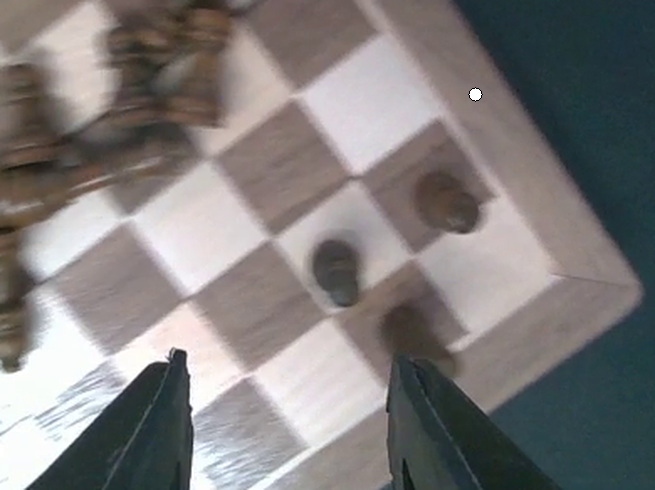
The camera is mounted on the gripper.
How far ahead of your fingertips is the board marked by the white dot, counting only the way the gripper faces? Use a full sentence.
Counting only the direction the gripper points, the board marked by the white dot is ahead of the jaw tips by 11.1 cm.
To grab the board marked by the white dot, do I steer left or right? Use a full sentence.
In the photo, the board marked by the white dot is found to the right of the gripper.
